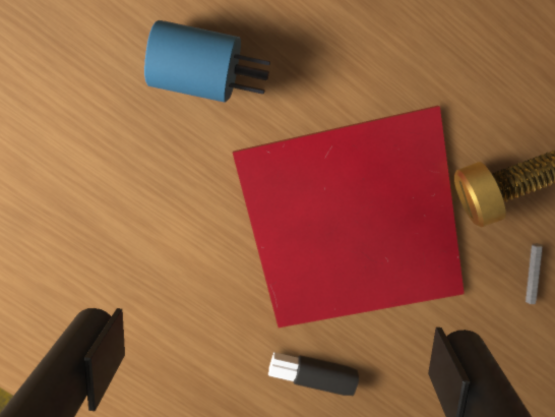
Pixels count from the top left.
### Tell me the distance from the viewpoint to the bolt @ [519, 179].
Estimated at 23.3 centimetres.

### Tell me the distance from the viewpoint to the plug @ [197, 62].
Estimated at 20.3 centimetres.

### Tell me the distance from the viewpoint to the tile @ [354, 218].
Estimated at 26.0 centimetres.

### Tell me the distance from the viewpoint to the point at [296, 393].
Estimated at 30.2 centimetres.

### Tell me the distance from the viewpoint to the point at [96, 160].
Estimated at 25.7 centimetres.

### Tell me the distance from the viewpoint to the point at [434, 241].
Estimated at 26.3 centimetres.

